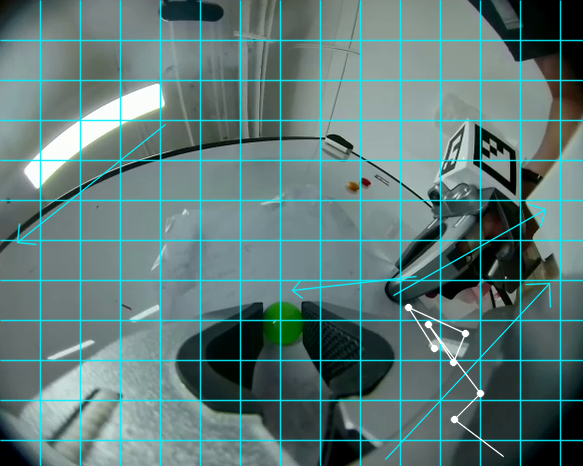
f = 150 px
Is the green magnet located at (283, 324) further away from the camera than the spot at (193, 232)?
nope
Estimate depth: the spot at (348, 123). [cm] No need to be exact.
127 cm
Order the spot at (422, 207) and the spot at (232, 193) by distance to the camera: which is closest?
the spot at (232, 193)
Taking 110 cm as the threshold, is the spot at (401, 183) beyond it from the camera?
nope
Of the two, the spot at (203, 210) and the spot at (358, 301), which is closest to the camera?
the spot at (358, 301)
